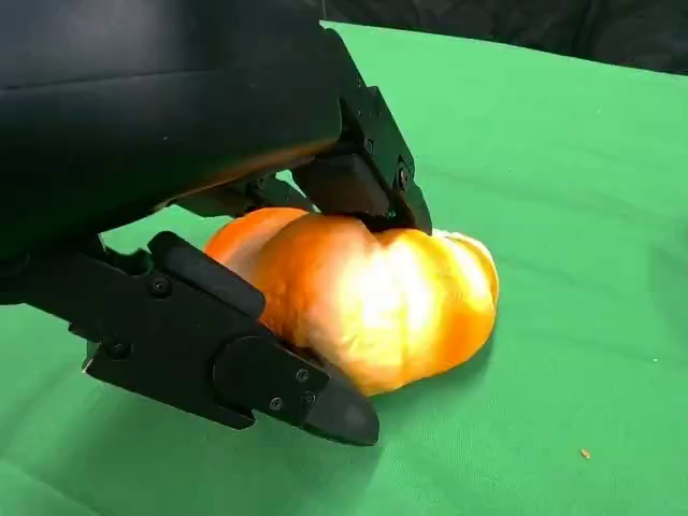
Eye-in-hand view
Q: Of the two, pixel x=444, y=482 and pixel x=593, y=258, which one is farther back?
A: pixel x=593, y=258
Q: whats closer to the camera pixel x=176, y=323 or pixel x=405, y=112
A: pixel x=176, y=323
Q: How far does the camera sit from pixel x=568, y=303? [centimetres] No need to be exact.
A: 18cm
